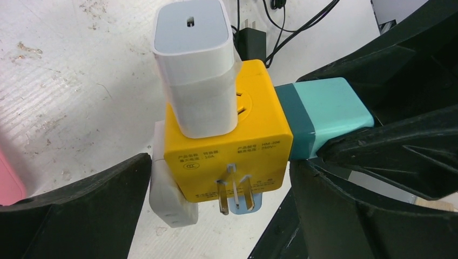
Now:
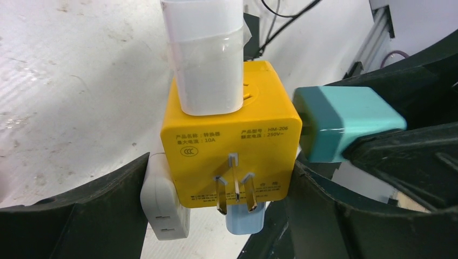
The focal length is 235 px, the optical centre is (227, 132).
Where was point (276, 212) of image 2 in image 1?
[284, 219]
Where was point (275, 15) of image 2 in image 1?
[281, 31]
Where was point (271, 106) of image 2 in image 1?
moved
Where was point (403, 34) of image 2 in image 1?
hidden
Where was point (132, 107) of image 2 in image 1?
[148, 112]
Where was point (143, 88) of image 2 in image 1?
[158, 96]
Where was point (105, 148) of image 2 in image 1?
[123, 149]
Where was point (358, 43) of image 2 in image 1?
hidden
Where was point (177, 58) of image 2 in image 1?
moved
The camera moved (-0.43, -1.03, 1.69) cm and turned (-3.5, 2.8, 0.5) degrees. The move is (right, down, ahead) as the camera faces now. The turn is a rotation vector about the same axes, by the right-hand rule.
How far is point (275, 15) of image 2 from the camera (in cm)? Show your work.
Match in image 1: (281, 31)
Lens distortion: small
Without the rotation = (281, 31) rotated by (3.5, -2.8, -0.5) degrees = (269, 14)
Disparity in x = 269 − 275 = -6 px, too small to triangulate
Estimated depth ≈ 33.6 cm
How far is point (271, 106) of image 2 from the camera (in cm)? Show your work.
Match in image 1: it moved, so can't triangulate
Estimated depth ≈ 9.9 cm
